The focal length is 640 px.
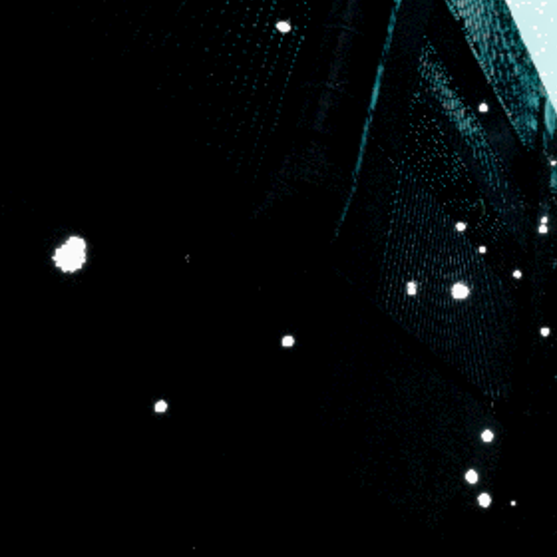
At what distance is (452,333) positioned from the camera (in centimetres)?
1218

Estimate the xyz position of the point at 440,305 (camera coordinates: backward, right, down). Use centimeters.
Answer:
(-1184, 314, 48)

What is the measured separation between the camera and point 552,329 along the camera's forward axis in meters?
17.3

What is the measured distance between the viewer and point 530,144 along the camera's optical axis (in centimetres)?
1695

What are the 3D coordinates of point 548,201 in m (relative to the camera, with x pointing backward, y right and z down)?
(-17.23, 7.82, -2.23)

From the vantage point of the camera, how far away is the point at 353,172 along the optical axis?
6.25 meters

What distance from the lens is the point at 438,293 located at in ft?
38.7

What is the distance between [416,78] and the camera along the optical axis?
11626mm

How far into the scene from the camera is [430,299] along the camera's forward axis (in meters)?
11.5

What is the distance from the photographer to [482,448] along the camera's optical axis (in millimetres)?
12953
